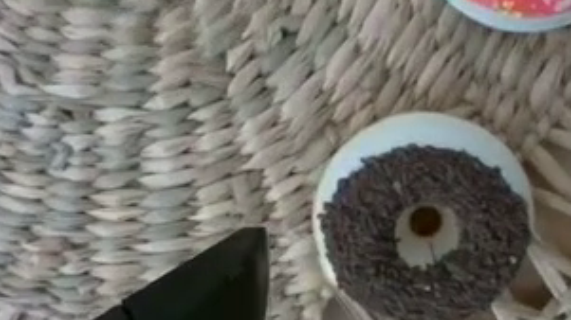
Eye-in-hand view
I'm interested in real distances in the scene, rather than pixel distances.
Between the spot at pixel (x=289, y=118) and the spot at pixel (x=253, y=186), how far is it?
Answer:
It's about 20 millimeters.
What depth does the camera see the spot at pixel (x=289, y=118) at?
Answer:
152 millimeters.
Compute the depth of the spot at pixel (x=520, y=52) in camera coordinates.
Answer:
Maybe 136 millimeters.
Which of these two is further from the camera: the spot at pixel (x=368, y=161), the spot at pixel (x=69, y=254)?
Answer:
The spot at pixel (x=69, y=254), I'd say.
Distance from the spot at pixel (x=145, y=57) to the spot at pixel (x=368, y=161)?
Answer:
That's roughly 63 millimeters.
